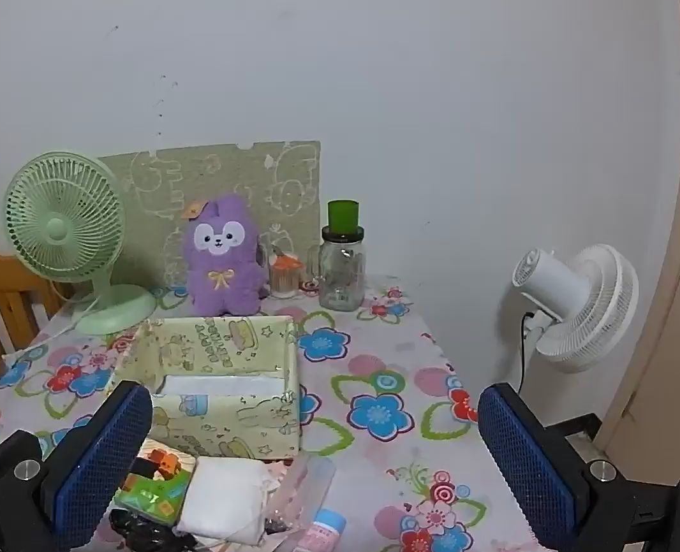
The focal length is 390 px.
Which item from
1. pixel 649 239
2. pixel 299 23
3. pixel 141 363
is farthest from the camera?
pixel 649 239

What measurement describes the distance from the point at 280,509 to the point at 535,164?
0.829 m

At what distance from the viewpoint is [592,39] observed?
2.214 feet

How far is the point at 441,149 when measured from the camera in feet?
2.451

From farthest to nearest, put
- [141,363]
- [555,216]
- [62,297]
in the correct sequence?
1. [555,216]
2. [62,297]
3. [141,363]

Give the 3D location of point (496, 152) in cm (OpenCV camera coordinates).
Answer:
(33.7, -26.1, 76.4)

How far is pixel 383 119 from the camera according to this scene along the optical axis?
2.318ft

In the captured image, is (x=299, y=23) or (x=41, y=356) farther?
(x=299, y=23)

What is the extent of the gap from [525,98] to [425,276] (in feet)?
1.518

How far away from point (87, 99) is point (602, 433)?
6.046ft

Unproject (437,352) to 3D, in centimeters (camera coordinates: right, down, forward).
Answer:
(15.0, 11.6, 58.3)

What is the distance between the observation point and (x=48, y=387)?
451 millimetres

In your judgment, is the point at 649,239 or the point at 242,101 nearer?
the point at 242,101

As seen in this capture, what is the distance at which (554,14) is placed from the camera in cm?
64.4

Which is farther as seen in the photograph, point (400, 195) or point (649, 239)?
point (649, 239)

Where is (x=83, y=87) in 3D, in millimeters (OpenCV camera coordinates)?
(-489, -367, 577)

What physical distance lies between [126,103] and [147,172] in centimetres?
14.5

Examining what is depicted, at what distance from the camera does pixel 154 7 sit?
54.2 cm

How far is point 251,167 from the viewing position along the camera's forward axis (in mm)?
709

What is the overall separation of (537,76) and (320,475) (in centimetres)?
85.6

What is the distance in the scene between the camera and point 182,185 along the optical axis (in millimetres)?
700

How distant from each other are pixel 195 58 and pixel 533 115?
705 mm

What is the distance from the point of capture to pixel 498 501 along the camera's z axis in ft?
1.088
